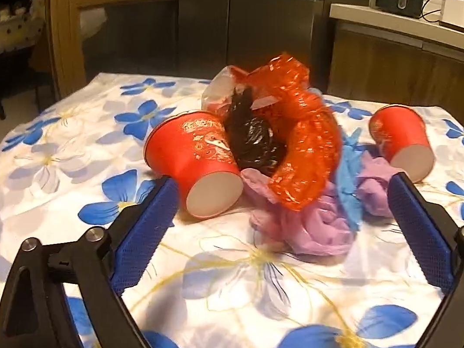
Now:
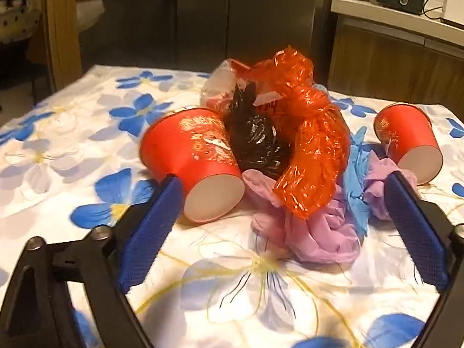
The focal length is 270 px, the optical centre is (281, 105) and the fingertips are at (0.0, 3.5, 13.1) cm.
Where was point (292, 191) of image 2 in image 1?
[285, 186]
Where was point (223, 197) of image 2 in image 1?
[222, 195]
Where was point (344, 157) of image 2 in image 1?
[336, 155]
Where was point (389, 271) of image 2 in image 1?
[382, 265]
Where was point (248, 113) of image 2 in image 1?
[246, 116]
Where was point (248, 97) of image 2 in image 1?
[245, 101]
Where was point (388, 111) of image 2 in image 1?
[382, 113]
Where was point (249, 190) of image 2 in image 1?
[247, 187]
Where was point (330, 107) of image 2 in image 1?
[323, 109]
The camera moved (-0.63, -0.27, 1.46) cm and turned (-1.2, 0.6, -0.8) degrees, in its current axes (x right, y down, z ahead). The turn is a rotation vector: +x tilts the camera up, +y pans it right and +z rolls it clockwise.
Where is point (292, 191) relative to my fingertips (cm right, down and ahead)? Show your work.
Match in image 1: (285, 186)
Lens distortion: small
Corrected for the turn = (285, 186) rotated by (1.2, -0.6, 0.8) degrees = (281, 180)
Disparity in x = 281 − 292 = -11 px
Pixels from centre = 281 − 281 = 0 px
Depth = (focal length × move right − pixels from centre × move ahead) ÷ disparity = (270 × (-0.63) − 0 × 1.46) ÷ (-11) = (-170.1 − 0) ÷ (-11) = -170.1 ÷ (-11) = 15.5 cm
Right of the camera ≈ 0.6 cm
Down from the camera ≈ 5.1 cm
From the fingertips = (right, down, depth) − fingertips = (0.6, 5.1, 15.5) − (0.0, 3.5, 13.1) = (0.6, 1.6, 2.4) cm
Between the fingers? no
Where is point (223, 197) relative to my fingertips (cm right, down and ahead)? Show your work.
Match in image 1: (222, 195)
Lens distortion: small
Corrected for the turn = (222, 195) rotated by (1.2, -0.6, 0.8) degrees = (218, 188)
Disparity in y = 188 − 197 = -9 px, too small to triangulate
Depth by eye ≈ 18.7 cm
Right of the camera ≈ -4.3 cm
Down from the camera ≈ 6.8 cm
From the fingertips = (right, down, depth) − fingertips = (-4.3, 6.8, 18.7) − (0.0, 3.5, 13.1) = (-4.3, 3.3, 5.6) cm
Between the fingers? no
